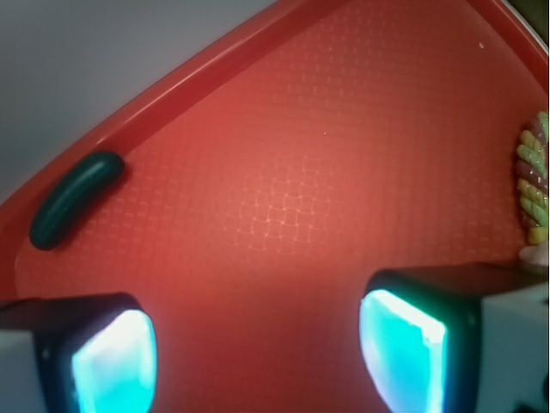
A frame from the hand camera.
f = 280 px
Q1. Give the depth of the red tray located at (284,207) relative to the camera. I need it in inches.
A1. 6.7 inches

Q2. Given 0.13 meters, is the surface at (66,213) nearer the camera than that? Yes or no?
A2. no

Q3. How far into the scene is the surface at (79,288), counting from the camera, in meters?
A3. 0.169 meters

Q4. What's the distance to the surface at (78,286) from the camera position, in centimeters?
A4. 16.9 centimeters

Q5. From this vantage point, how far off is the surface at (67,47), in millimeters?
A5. 191 millimeters

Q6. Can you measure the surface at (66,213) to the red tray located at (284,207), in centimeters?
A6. 13.1 centimeters

